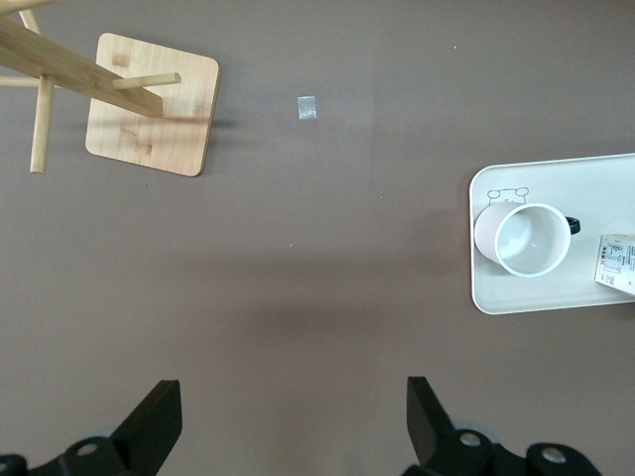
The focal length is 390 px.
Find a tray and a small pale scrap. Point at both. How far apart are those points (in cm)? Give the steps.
Tray: at (589, 188), depth ≈ 55.1 cm
Small pale scrap: at (308, 111), depth ≈ 52.9 cm
Gap in the image plane ≈ 41.9 cm
Depth gap = 55.1 − 52.9 = 2.2 cm
Total distance = √(gap in the image plane² + depth gap²) = √(41.9² + 2.2²) = 42.0 cm
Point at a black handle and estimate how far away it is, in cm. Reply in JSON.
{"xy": [573, 223], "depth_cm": 48.9}
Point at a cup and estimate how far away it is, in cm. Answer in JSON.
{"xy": [523, 237], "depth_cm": 56.2}
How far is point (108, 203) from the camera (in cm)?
54.8
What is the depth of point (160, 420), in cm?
13.0
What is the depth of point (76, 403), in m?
0.597
